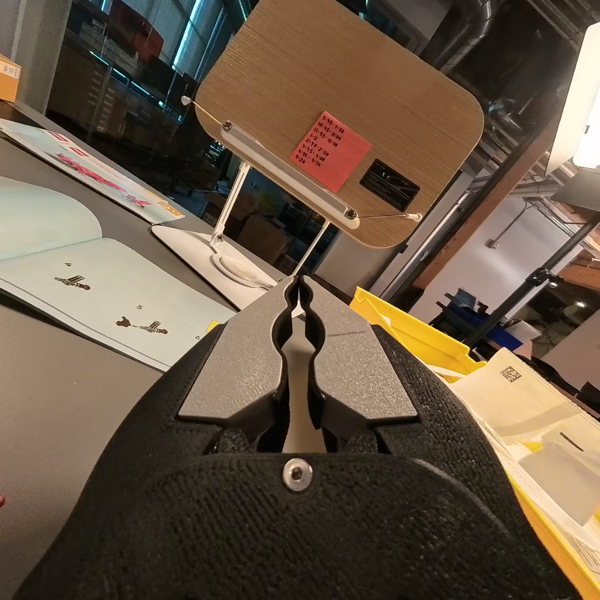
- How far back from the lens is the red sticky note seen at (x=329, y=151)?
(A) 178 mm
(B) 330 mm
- (B) 330 mm
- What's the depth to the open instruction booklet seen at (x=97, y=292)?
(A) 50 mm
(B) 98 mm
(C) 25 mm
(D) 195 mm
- (D) 195 mm
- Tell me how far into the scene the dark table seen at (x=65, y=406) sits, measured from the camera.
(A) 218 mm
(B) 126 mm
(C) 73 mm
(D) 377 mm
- (B) 126 mm
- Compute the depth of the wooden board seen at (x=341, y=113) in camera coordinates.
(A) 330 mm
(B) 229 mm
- (A) 330 mm
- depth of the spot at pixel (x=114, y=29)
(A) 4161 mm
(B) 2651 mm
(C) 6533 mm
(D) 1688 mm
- (B) 2651 mm
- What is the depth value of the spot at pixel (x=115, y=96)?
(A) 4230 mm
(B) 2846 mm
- (B) 2846 mm
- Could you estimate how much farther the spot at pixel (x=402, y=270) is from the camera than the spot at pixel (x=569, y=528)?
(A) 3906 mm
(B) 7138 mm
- (A) 3906 mm
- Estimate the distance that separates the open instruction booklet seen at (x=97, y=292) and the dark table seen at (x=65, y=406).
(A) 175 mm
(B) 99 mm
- (B) 99 mm
